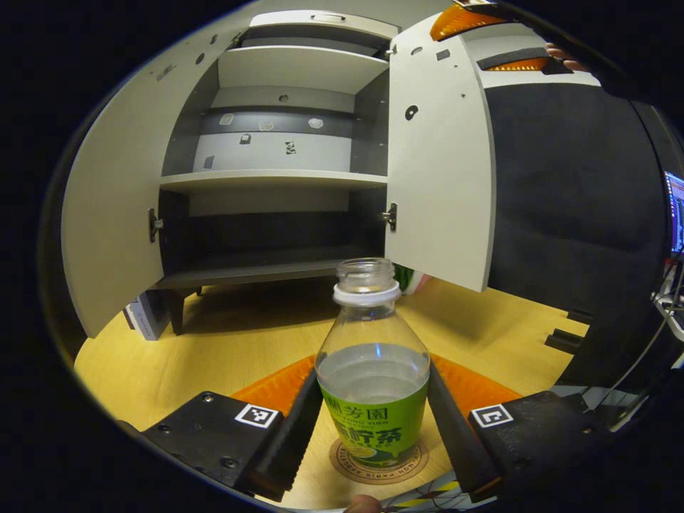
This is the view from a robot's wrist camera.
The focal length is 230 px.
I'd like the distance from the camera to the table located at (205, 357). A rough figure will do. 32cm
distance camera pixel (355, 356)
A rough figure will do. 9cm
